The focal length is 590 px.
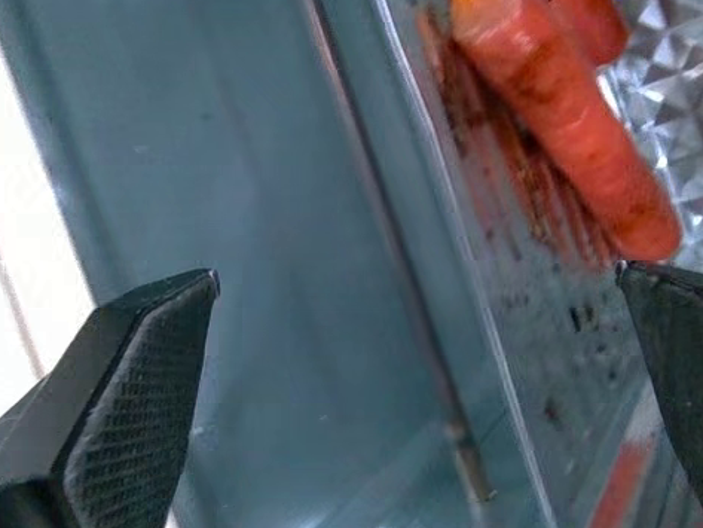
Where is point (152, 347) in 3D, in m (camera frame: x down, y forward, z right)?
(0.010, 0.075, -0.025)

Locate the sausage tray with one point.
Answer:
[504,220]

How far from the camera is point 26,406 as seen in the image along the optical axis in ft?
0.211

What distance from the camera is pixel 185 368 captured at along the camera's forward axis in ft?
0.288

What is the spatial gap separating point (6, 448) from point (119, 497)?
1.3 cm

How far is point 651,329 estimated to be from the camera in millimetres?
91

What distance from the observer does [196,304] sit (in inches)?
3.66

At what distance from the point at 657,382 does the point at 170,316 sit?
7.4 centimetres

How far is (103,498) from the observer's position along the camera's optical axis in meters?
0.064

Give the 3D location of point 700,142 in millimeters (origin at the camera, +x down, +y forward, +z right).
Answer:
(-43, 198, 123)

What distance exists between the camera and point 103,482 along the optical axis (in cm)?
6.4

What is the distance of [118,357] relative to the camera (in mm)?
68

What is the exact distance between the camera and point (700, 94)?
195 millimetres
